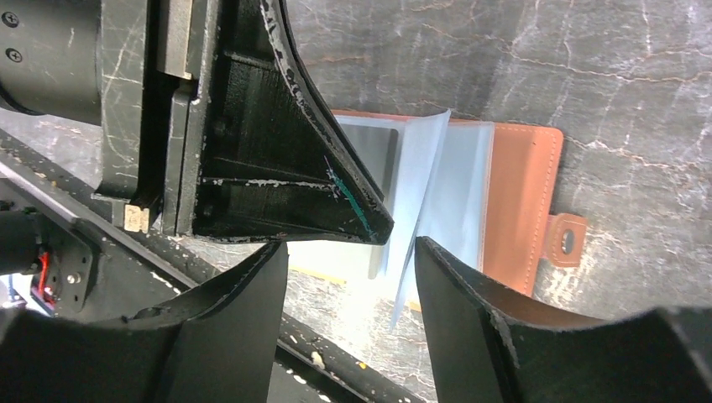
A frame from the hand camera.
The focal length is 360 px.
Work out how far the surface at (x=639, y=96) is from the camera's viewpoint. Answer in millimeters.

The camera is 159 mm from the surface at (x=639, y=96).

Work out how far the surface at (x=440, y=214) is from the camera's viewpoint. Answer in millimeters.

The camera is 182 mm from the surface at (x=440, y=214).

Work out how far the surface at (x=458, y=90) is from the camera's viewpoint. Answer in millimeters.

The camera is 193 mm from the surface at (x=458, y=90).

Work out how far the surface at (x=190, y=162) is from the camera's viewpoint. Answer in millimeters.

The camera is 110 mm from the surface at (x=190, y=162).

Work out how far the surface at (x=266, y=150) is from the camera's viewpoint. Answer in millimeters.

The camera is 125 mm from the surface at (x=266, y=150).

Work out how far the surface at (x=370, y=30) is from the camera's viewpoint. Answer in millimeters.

The camera is 213 mm from the surface at (x=370, y=30).

